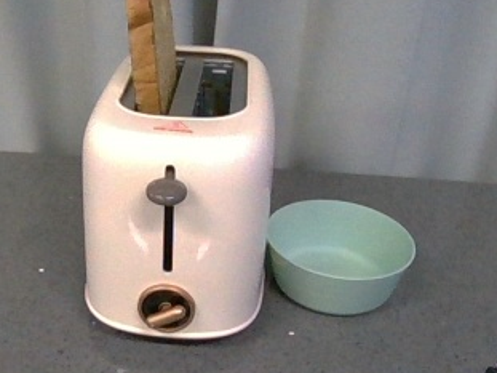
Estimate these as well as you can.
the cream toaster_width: 4.7 inches
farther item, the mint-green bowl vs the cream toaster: The mint-green bowl
